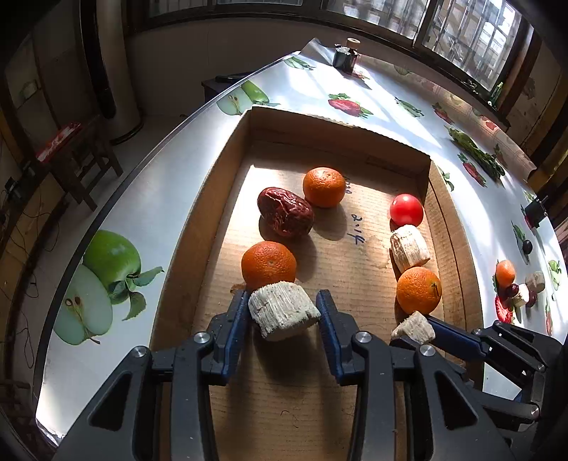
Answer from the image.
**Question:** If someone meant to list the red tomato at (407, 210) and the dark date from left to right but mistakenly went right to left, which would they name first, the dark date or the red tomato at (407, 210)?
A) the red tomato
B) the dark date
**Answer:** A

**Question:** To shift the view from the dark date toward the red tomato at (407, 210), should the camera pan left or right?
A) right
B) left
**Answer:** A

